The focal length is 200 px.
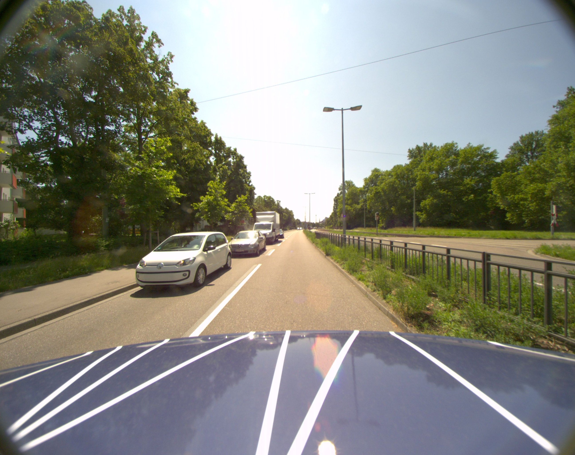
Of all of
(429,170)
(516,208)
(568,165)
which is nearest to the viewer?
(568,165)

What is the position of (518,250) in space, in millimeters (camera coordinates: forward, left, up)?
(12224, -13950, -1259)

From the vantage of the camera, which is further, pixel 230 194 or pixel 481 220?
pixel 481 220

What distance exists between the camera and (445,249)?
46.3 ft

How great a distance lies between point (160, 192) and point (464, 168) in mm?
66257

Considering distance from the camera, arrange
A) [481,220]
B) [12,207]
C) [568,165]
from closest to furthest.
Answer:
1. [12,207]
2. [568,165]
3. [481,220]

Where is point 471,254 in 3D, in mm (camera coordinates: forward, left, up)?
(11581, -10488, -1420)

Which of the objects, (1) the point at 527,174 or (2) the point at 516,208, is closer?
(1) the point at 527,174

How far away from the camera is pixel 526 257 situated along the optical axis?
10.1 m

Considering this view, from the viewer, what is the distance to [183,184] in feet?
72.8

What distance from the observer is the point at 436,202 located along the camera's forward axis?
49969 millimetres

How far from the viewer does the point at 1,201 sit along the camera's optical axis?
1906cm

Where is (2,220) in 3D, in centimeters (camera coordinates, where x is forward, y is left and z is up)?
(2023, 2866, 90)

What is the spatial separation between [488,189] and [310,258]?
57.4 meters

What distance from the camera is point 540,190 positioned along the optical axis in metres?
32.6

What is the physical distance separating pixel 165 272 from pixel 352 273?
5003mm

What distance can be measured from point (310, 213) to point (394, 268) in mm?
37376

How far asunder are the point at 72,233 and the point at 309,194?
36.3 m

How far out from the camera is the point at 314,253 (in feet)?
41.7

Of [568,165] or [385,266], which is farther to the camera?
[568,165]

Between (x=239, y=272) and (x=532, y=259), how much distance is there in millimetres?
13880

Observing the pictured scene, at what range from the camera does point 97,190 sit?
10763 mm

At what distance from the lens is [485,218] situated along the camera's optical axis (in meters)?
50.5
